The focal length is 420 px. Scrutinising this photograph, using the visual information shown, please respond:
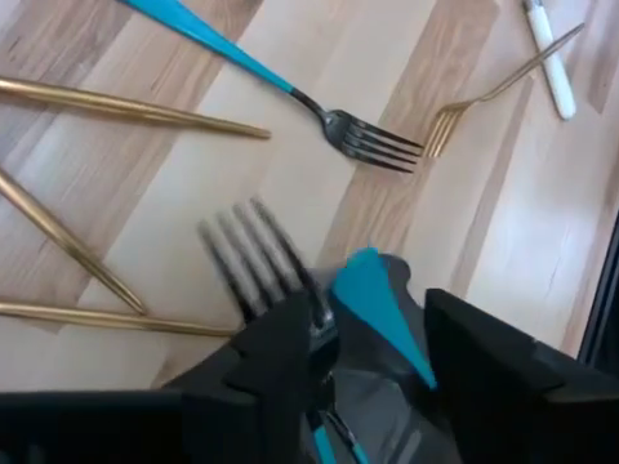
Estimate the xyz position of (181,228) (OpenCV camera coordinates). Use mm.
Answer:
(-59, -1, 196)

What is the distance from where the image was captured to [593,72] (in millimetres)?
328

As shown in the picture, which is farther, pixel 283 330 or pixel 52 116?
pixel 52 116

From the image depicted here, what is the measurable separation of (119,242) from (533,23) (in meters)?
0.31

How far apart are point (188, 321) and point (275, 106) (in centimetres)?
11.5

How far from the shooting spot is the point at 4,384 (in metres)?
0.17

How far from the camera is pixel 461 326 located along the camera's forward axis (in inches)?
3.19

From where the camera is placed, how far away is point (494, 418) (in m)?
0.07

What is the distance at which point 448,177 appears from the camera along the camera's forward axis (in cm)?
26.1

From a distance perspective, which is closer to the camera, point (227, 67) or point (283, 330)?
point (283, 330)

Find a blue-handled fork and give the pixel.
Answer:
[368,306]

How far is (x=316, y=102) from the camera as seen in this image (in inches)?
8.92

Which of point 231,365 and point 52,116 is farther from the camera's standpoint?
point 52,116

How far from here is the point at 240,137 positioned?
0.21 meters

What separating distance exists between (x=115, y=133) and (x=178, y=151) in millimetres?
27

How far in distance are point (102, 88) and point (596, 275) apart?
14.08 inches

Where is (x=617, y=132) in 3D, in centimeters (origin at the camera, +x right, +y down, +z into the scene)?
(26.0, -8.4, 33.7)

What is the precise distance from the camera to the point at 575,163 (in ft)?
1.03
